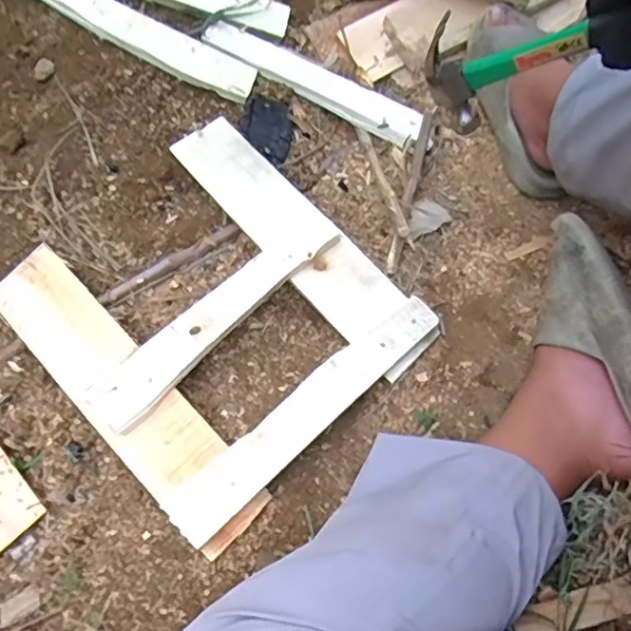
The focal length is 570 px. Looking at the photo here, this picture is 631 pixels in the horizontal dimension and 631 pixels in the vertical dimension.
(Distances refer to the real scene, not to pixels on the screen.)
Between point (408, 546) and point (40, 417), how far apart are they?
0.437 metres

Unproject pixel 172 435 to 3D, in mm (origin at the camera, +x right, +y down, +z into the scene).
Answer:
(-153, 129, 608)

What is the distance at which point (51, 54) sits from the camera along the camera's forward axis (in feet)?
2.401

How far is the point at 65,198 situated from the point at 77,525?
0.381 meters

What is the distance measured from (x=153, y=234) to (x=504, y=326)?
1.432ft

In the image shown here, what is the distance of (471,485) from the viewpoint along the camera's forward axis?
0.484m

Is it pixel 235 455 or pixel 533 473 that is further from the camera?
pixel 235 455

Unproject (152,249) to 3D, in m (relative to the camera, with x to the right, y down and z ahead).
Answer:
(-0.202, -0.082, 0.705)

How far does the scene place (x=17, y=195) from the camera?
683mm

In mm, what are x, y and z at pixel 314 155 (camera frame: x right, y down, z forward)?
(-2, -216, 769)

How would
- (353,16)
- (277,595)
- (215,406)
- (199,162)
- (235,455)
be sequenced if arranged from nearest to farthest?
(277,595)
(235,455)
(215,406)
(199,162)
(353,16)

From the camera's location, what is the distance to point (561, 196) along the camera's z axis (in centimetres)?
72.3

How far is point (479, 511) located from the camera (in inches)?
18.25

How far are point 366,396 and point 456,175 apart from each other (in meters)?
0.338

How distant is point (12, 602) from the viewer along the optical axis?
0.572 meters

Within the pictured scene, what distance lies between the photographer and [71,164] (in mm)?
707

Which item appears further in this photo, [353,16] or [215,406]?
[353,16]

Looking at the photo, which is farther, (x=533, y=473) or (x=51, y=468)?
(x=51, y=468)

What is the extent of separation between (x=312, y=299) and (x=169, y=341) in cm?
16.8

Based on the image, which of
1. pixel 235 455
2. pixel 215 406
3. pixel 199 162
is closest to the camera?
pixel 235 455

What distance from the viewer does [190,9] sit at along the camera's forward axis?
2.553ft

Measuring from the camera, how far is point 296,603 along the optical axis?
0.402 metres

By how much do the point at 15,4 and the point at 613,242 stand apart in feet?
2.672
